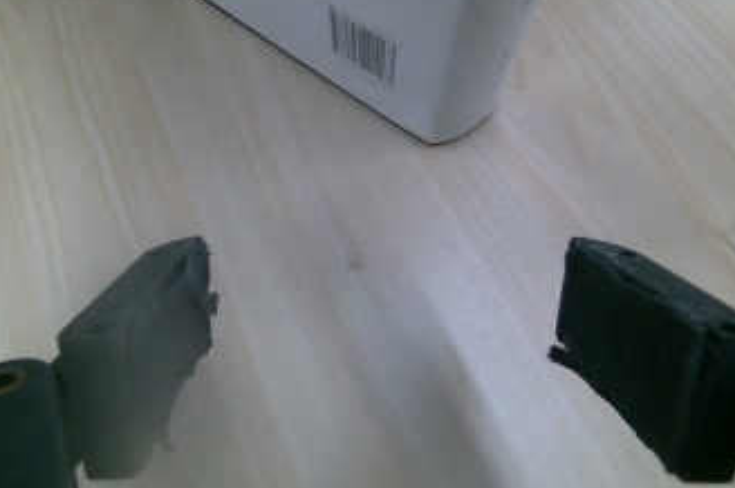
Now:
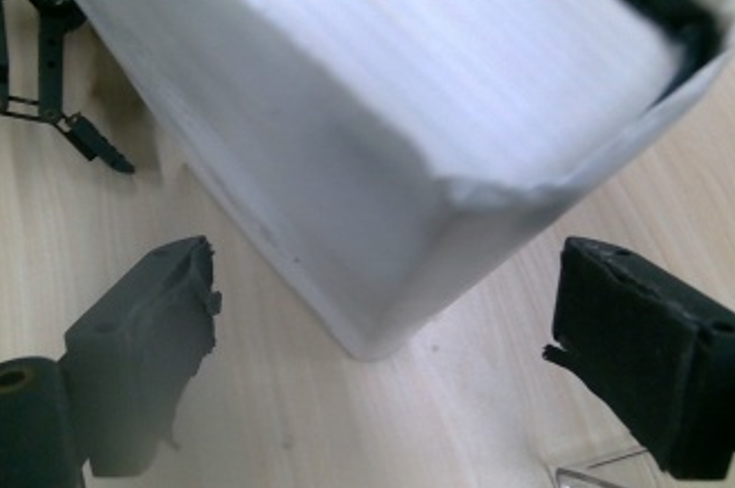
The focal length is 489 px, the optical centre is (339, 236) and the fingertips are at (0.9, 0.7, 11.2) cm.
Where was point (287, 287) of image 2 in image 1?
[317, 78]
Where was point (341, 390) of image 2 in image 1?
[416, 186]
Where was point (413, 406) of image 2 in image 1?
[518, 189]
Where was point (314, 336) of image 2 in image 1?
[364, 127]
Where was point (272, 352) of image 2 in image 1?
[311, 156]
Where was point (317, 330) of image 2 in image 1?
[365, 117]
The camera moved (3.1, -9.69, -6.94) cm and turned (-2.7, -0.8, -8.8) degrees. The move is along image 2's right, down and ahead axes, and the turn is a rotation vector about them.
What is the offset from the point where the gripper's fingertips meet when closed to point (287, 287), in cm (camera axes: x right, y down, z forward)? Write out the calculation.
Match in image 1: (317, 78)
Lens distortion: small
With the camera's turn undone = (317, 78) rotated by (2.7, 0.8, 8.8) degrees = (350, 51)
Parallax in y = 51 - 287 = -236 px
Pixels from centre = 51 - 236 = -185 px
Depth = (focal length · move down - pixels from centre · move ahead) / parallax = (489 · (-9.69) - (-185) · (-6.94)) / (-236) = (-4738.41 - 1283.9) / (-236) = -6022.31 / (-236) = 25.5 cm
Right of the camera = (x - centre x) · depth / focal length = (287 - 339) · 25.5 / 489 = -2.7 cm
Down from the camera = (y - centre y) · depth / focal length = (287 - 236) · 25.5 / 489 = 2.7 cm
From the fingertips = (right, down, depth) - fingertips = (-2.7, 2.7, 25.5) - (0.9, 0.7, 11.2) = (-3.6, 2.0, 14.3) cm
Between the fingers? no
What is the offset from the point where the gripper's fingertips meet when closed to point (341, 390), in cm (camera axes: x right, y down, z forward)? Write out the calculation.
Match in image 1: (416, 186)
Lens distortion: small
With the camera's turn undone = (416, 186) rotated by (2.7, 0.8, 8.8) degrees = (432, 176)
Parallax in y = 176 - 390 = -214 px
Pixels from centre = 176 - 236 = -60 px
Depth = (focal length · move down - pixels from centre · move ahead) / parallax = (489 · (-9.69) - (-60) · (-6.94)) / (-214) = (-4738.41 - 416.4) / (-214) = -5154.81 / (-214) = 24.1 cm
Right of the camera = (x - centre x) · depth / focal length = (341 - 339) · 24.1 / 489 = 0.1 cm
Down from the camera = (y - centre y) · depth / focal length = (390 - 236) · 24.1 / 489 = 7.6 cm
From the fingertips = (right, down, depth) - fingertips = (0.1, 7.6, 24.1) - (0.9, 0.7, 11.2) = (-0.8, 6.9, 12.9) cm
Between the fingers? no
